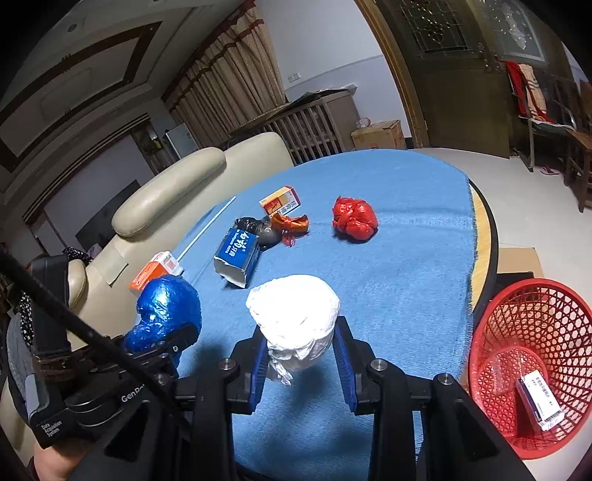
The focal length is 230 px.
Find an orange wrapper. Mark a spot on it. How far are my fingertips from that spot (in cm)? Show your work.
Where the fingertips would meet: at (301, 323), depth: about 12.9 cm
Orange wrapper: at (291, 224), depth: about 40.2 cm
Ahead = object depth - fingertip depth = 40.2 - 12.9 = 27.3 cm
Right of the fingertips: about -1.6 cm
Down from the fingertips: about -10.1 cm
Total distance = sqrt(ahead^2 + right^2 + down^2) = sqrt(27.3^2 + (-1.6)^2 + (-10.1)^2) = 29.2 cm
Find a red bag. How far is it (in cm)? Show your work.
Position in the image: (353, 218)
Opposite edges: (332, 215), (378, 224)
Apparent size = sqrt((378 - 332)^2 + (224 - 215)^2) = 47 px
True size: about 7.2 cm
Distance = focal length * true size / apparent size = 230 * 7.2 / 47 = 35.2 cm
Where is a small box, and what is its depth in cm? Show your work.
Position in the image: (279, 200)
Opposite edges: (265, 212), (296, 193)
Apparent size = sqrt((296 - 265)^2 + (212 - 193)^2) = 36 px
True size: about 8.3 cm
Distance = focal length * true size / apparent size = 230 * 8.3 / 36 = 53.0 cm
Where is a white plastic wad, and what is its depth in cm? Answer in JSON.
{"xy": [294, 320], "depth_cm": 9.8}
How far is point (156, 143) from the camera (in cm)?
350.4
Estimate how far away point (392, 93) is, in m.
1.787
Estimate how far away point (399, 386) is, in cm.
6.2
